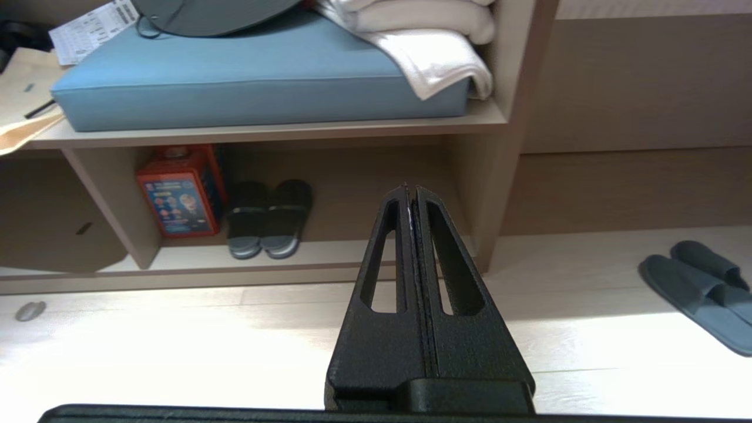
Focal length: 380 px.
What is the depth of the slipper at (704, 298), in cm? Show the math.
True size ≈ 10.5 cm
Edge pixels: (690, 318), (718, 279)
Size in the image = √((718 - 690)² + (318 - 279)²) = 48 px
Distance = focal length × true size / size in the image = 380 × 10.5 / 48 = 83.1 cm
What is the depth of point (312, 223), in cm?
100.9
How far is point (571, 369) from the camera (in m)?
0.785
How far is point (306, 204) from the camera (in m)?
1.033
